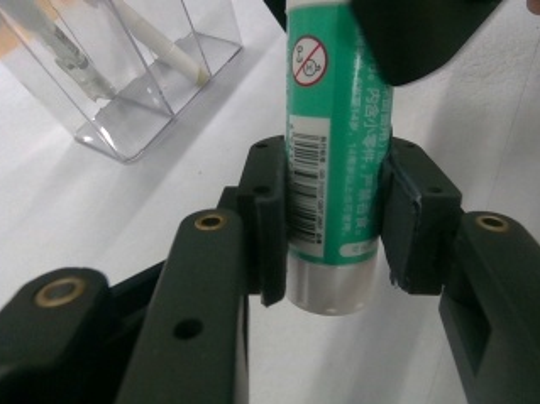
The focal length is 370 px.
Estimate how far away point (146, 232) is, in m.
0.196
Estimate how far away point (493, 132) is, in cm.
20.6
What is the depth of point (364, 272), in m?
0.089
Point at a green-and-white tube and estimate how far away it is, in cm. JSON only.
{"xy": [337, 88], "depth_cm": 7.2}
